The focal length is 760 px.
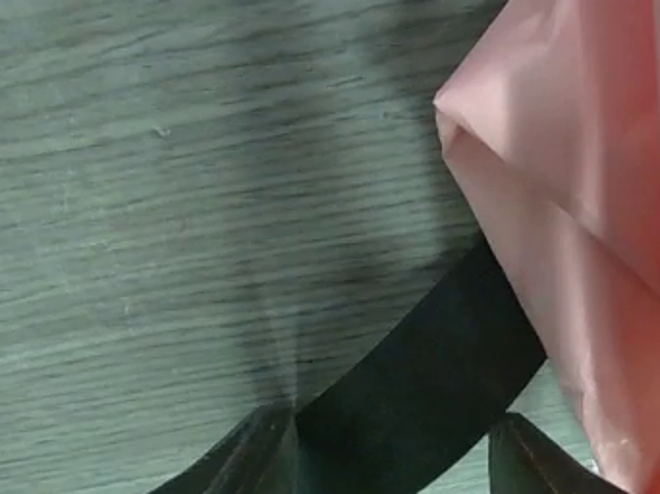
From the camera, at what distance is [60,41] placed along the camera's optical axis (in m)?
0.122

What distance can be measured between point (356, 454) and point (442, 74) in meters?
0.075

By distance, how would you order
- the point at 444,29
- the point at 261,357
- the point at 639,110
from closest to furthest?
the point at 639,110
the point at 444,29
the point at 261,357

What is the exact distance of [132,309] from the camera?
5.47 inches

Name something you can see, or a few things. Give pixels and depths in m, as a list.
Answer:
- ribbon (415, 377): 0.144 m

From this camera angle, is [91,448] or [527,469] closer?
[527,469]

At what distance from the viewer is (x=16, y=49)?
123mm

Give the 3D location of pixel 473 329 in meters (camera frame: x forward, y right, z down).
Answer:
(0.140, 0.027, 0.015)

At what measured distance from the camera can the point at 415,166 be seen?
0.430 feet

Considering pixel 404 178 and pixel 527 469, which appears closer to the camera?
pixel 527 469

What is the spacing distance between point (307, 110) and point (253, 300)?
0.035 metres

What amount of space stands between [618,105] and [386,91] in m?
0.039

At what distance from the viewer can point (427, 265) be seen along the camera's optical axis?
0.452ft

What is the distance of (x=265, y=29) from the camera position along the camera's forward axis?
0.402 feet

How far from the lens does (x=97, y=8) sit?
0.396 feet

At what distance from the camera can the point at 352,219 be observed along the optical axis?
5.28 inches

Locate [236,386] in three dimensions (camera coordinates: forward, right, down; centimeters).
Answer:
(14.6, -1.8, 2.7)

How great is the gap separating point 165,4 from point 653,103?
0.238 ft
